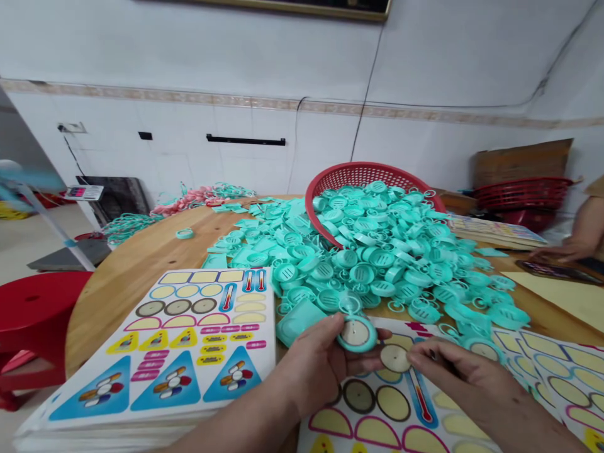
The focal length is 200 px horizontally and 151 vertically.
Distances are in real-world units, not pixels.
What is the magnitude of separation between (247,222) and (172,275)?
354 millimetres

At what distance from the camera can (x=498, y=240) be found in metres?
0.70

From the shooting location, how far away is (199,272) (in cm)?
39.9

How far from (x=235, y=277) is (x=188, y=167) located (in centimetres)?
147.3

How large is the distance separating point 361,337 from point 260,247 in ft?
1.17

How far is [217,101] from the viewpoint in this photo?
4.150 feet

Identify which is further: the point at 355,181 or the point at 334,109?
the point at 334,109

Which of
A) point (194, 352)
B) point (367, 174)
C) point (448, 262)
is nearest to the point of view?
point (194, 352)

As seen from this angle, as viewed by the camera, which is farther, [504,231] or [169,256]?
[504,231]

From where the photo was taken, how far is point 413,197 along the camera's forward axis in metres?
0.58

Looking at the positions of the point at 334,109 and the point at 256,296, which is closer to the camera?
the point at 256,296

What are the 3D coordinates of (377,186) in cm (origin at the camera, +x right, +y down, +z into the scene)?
(21.5, -15.3, 57.4)

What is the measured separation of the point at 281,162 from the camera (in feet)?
4.98

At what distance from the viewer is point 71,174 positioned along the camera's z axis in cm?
139.7

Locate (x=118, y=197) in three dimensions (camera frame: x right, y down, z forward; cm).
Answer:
(-148.1, -30.9, 156.9)

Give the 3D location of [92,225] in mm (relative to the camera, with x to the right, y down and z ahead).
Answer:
(-1835, -14, 1685)

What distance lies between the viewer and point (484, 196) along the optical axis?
5.025ft

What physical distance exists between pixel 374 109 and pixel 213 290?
171.4 centimetres

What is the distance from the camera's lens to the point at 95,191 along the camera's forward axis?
56.69 inches

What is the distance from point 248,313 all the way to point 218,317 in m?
0.04

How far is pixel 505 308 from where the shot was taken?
1.216ft

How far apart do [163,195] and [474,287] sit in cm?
180.5

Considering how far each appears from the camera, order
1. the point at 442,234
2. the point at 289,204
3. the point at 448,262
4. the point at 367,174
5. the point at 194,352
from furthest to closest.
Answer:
1. the point at 289,204
2. the point at 367,174
3. the point at 442,234
4. the point at 448,262
5. the point at 194,352
